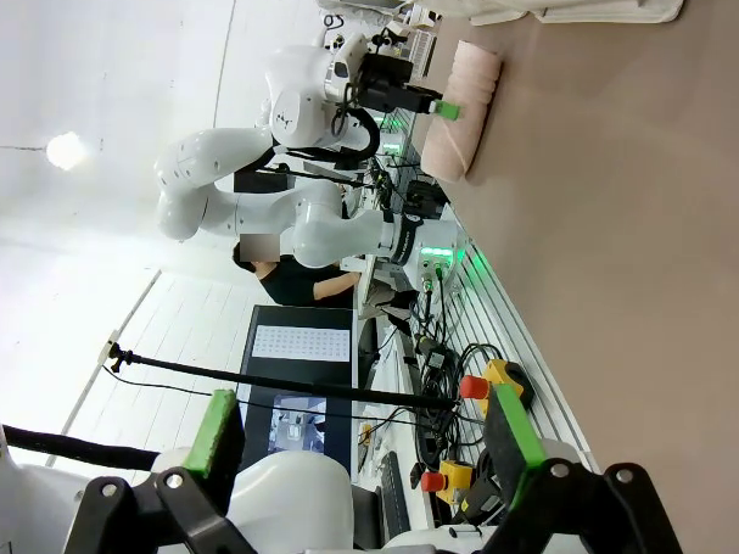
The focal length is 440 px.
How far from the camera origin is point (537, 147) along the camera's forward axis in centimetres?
46.1

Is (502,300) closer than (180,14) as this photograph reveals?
Yes

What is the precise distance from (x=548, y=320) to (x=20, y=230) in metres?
5.292

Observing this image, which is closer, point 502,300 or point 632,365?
point 632,365

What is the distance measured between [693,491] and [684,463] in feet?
0.065

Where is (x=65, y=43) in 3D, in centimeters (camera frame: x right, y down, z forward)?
(-344.7, -266.0, 359.0)

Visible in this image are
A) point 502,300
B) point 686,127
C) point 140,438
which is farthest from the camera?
point 140,438

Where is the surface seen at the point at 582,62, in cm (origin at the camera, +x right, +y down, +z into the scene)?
(21.9, -22.2, 37.9)

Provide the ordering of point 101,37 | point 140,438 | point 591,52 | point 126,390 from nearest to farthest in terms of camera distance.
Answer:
1. point 591,52
2. point 140,438
3. point 126,390
4. point 101,37

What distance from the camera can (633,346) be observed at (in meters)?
0.272

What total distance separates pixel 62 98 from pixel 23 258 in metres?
1.949

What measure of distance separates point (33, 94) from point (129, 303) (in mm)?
3019

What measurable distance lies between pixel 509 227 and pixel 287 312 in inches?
43.54

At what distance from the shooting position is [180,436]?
2562mm

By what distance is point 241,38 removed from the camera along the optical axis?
4137mm

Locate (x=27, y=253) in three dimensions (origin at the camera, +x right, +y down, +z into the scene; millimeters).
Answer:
(-3518, -249, 3537)

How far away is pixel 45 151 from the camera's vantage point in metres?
4.123

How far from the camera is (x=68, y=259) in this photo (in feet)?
12.057

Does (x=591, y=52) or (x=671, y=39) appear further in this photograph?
(x=591, y=52)

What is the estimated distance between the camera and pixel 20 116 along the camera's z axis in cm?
379.5

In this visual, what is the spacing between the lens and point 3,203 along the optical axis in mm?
4023

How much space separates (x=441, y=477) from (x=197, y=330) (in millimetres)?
3189

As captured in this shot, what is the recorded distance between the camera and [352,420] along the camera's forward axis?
52.96 inches
